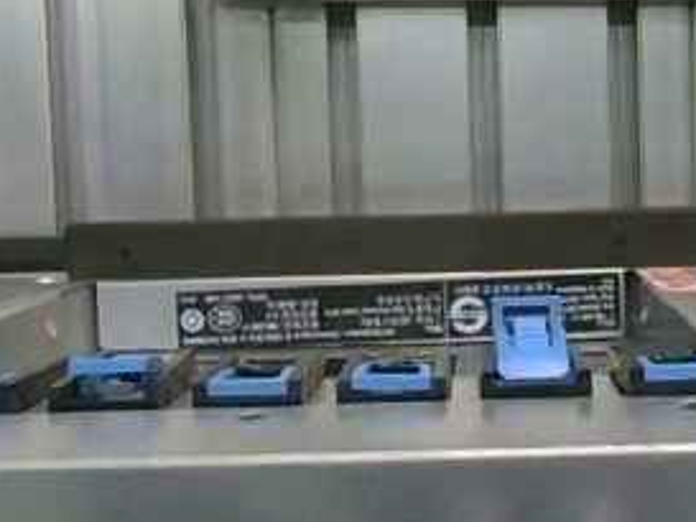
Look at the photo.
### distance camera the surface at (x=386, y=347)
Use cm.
27.3

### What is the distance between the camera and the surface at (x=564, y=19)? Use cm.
27.5

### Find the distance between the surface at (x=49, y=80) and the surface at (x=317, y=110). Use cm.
7.7

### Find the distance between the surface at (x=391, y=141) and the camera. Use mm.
285

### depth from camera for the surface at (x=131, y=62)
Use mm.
292

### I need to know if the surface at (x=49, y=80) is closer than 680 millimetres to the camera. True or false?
True.

